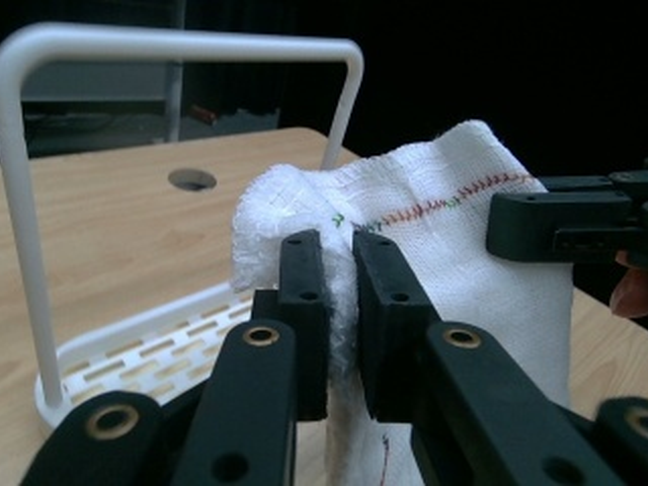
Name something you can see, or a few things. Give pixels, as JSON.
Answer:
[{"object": "tall hoop handle", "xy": [167, 47]}]

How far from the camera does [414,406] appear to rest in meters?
0.076

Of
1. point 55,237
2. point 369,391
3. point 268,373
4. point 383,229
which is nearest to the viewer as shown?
point 268,373

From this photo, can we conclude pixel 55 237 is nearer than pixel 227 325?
No

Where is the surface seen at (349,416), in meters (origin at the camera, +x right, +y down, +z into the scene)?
(0.005, 0.034, 0.087)

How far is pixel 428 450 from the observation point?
0.225ft

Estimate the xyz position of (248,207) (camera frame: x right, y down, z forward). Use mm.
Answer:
(-18, -8, 102)

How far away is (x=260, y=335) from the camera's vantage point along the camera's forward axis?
0.070m

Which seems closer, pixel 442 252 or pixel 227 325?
pixel 442 252

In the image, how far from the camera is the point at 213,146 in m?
0.527

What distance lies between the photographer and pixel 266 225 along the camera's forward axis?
0.327 feet

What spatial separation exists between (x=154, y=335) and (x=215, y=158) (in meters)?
0.287

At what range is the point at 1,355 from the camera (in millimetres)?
236

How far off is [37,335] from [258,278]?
0.123 metres

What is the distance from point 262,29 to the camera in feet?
7.296

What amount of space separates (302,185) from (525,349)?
0.090 metres

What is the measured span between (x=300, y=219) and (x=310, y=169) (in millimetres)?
452

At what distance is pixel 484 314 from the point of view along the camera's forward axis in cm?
13.1
